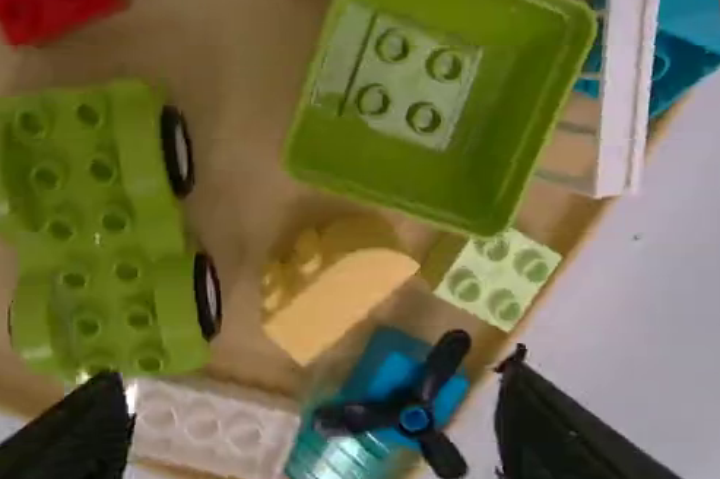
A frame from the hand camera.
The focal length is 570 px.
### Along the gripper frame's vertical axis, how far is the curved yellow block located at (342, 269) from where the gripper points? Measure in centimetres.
down by 2.2 centimetres

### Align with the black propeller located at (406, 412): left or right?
right

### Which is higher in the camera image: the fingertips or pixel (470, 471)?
the fingertips

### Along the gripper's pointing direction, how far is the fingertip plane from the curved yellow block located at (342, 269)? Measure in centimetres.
7.0 centimetres

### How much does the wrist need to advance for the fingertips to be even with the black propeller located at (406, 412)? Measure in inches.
2.6 inches

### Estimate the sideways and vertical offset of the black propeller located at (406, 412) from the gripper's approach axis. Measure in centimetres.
right by 3.1 centimetres, then down by 7.7 centimetres

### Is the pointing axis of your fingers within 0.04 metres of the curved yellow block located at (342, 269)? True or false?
true

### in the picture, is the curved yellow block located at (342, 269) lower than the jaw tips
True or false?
false

